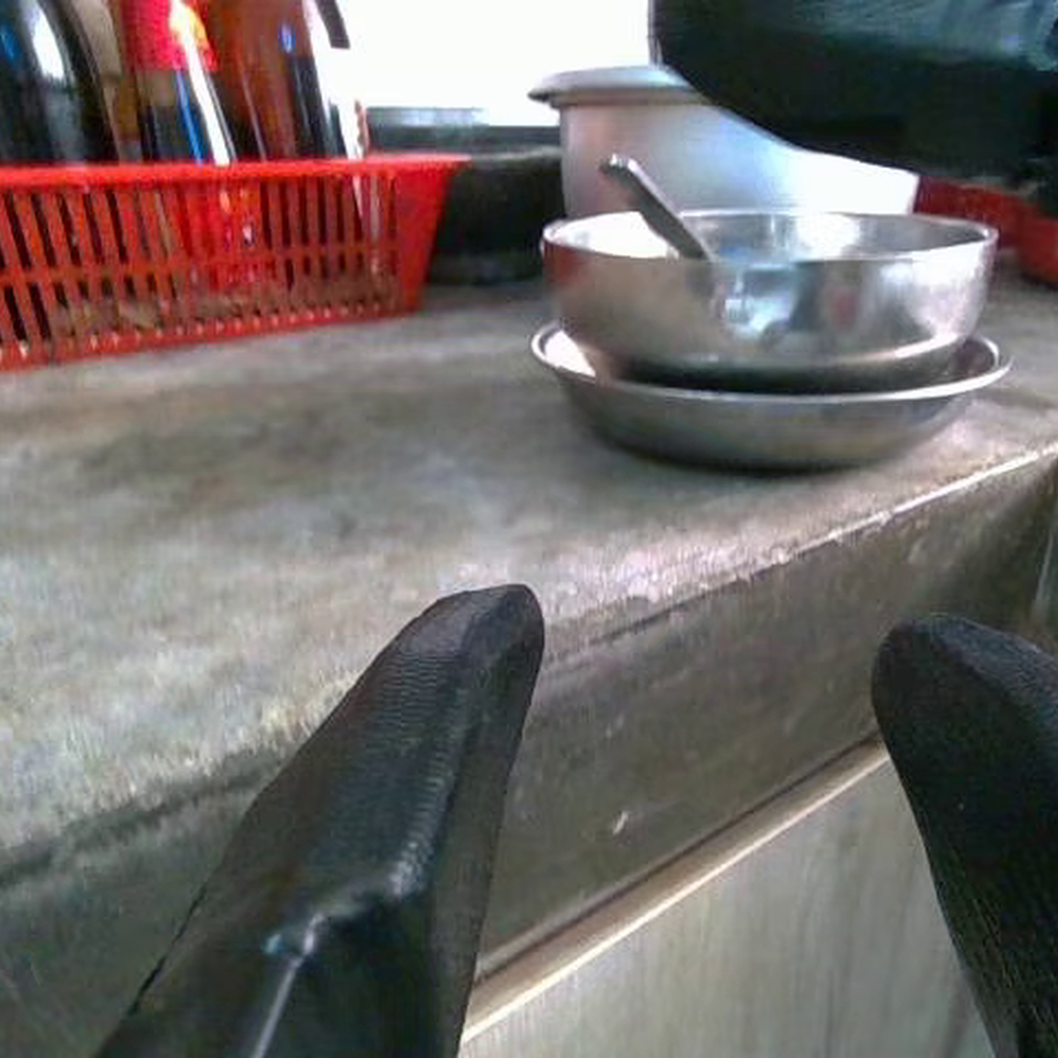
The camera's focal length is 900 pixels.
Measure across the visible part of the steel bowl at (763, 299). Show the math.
Real size ≈ 13.7 cm
Endpoints: (552, 291), (981, 308)
Size in pixels = sqrt((981 - 552)^2 + (308 - 291)^2) = 429 px
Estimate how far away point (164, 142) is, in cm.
43.2
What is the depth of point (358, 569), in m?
0.220
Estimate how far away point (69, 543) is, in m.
0.234
